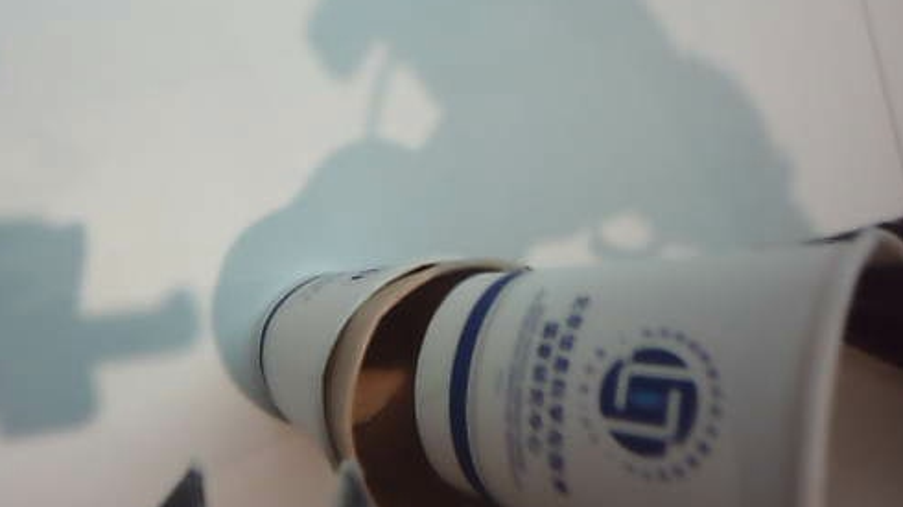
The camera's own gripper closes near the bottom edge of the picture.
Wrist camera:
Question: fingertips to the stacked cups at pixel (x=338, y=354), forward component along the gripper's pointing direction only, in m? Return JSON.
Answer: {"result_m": 0.097}

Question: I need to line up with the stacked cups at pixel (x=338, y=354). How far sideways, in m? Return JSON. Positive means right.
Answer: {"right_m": 0.005}

